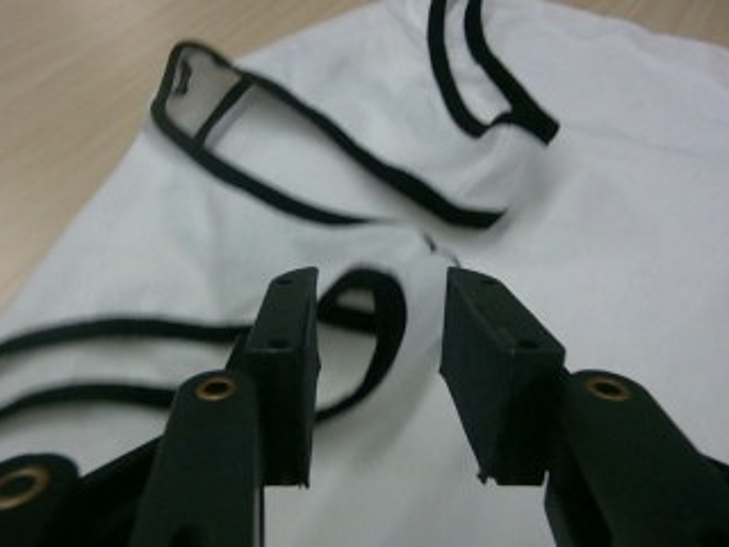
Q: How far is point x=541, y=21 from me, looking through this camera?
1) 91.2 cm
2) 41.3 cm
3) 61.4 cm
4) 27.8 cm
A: 4
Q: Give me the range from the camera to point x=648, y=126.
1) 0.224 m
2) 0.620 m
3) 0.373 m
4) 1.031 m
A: 1
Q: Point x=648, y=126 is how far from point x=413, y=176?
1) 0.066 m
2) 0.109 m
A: 2
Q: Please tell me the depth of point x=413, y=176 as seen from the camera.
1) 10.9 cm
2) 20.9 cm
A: 2
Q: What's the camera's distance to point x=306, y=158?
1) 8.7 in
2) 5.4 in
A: 1
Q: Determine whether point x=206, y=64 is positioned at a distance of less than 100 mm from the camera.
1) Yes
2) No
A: 2
